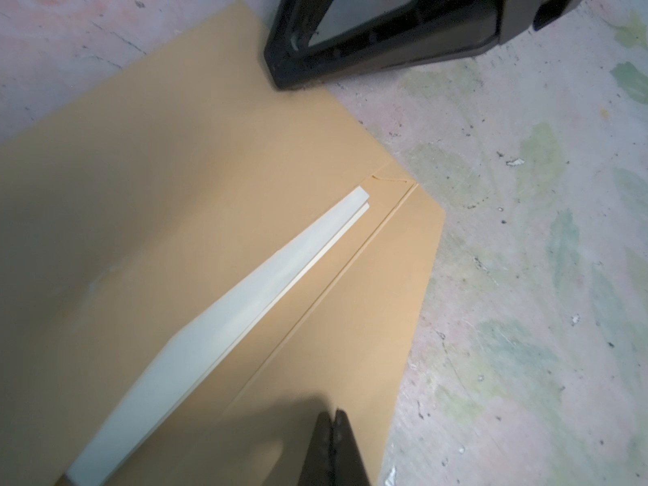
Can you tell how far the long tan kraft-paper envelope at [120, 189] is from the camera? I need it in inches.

3.9 in.

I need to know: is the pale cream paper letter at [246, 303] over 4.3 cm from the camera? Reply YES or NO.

YES

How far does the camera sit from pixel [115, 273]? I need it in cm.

Around 9.0 cm.

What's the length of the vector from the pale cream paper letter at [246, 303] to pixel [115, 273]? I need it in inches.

Best guess: 1.7 in.

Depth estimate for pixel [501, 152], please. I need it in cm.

Roughly 14.3 cm from the viewpoint.

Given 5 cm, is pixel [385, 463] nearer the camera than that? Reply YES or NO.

NO

